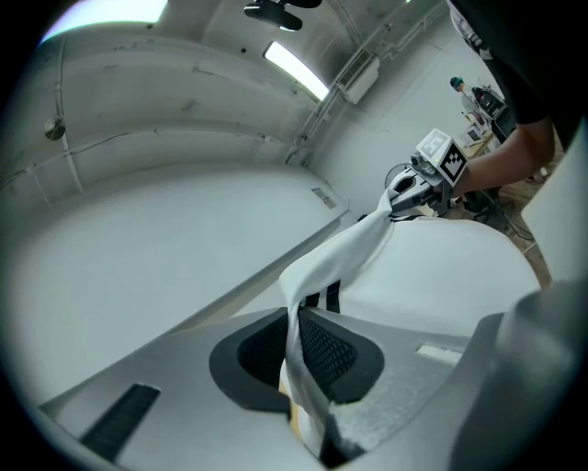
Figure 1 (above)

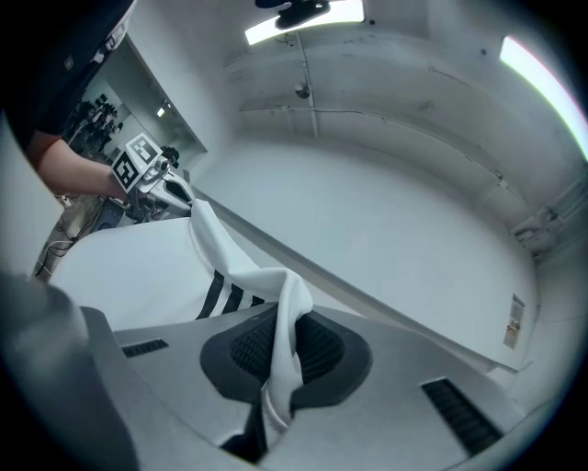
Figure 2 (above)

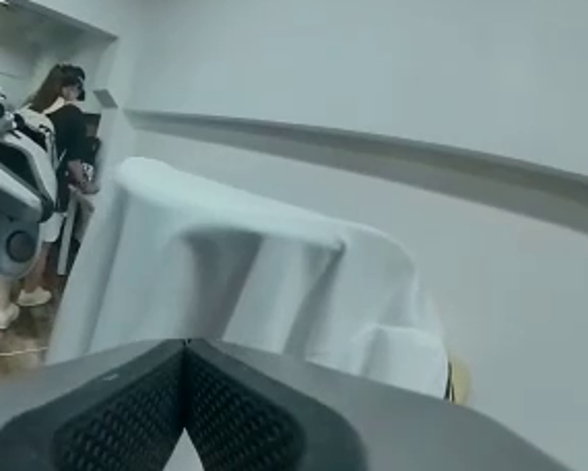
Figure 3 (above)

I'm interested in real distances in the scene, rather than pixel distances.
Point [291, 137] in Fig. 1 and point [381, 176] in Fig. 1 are 1.99m apart.
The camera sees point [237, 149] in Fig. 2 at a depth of 2.15m.
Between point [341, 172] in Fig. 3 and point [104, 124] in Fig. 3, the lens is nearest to point [341, 172] in Fig. 3.
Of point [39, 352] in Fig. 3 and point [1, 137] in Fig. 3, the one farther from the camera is point [39, 352] in Fig. 3.
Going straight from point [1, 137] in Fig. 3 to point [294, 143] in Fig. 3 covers 1.48m.
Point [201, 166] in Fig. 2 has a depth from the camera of 2.08m.
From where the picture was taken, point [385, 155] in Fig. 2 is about 1.41m away.
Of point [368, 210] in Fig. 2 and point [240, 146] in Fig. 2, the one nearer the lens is point [368, 210] in Fig. 2.
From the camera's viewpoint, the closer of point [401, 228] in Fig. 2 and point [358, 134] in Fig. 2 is point [401, 228] in Fig. 2.
